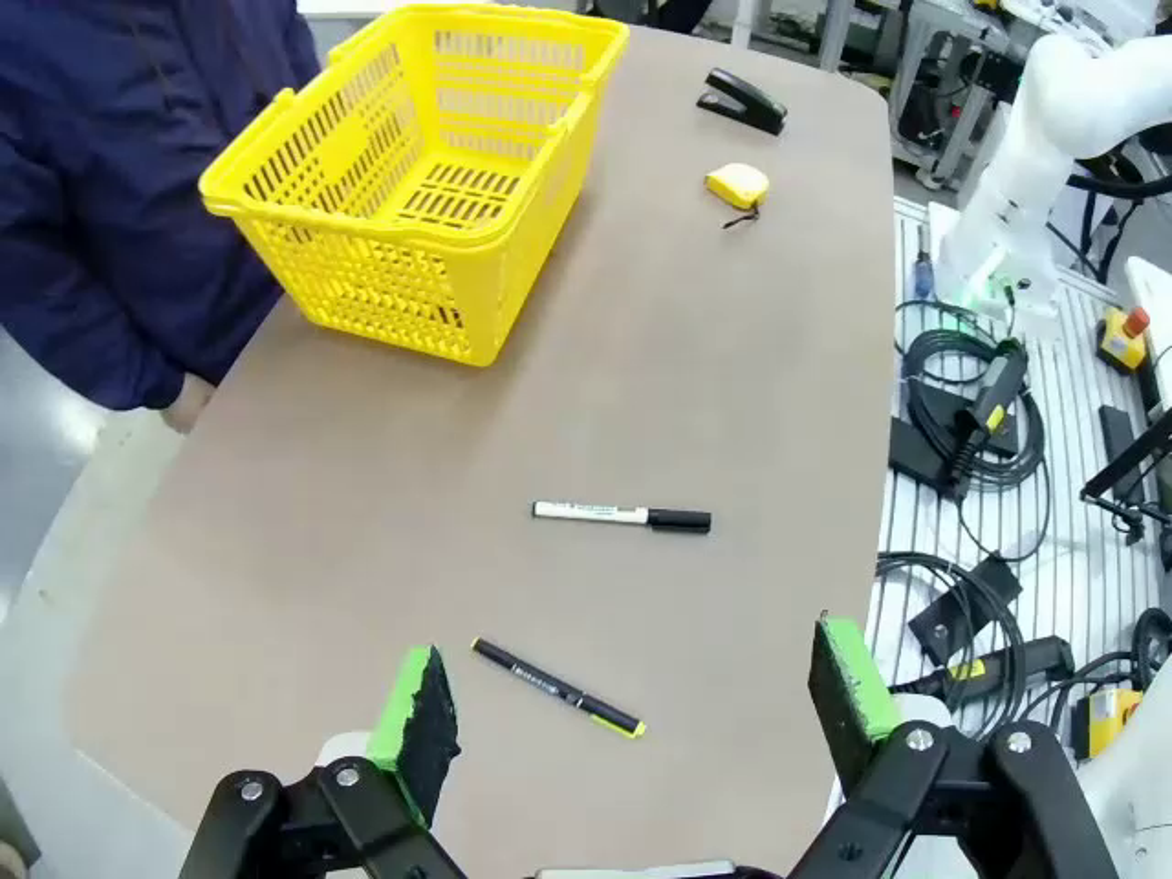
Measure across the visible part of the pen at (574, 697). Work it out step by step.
True size ≈ 13.3 cm
Endpoints: (473, 644), (642, 733)
Apparent size = √((642 - 473)² + (733 - 644)²) = 191 px
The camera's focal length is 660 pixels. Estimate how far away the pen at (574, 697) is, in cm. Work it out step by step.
Distance from the camera = focal length · true size / apparent size = 660 · 13.3 / 191 = 46.0 cm
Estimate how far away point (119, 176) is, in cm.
49.0
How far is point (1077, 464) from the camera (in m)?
0.713
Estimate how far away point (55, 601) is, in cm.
129.2
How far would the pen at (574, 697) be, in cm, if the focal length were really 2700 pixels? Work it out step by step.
Distance from the camera = focal length · true size / apparent size = 2700 · 13.3 / 191 = 188.0 cm
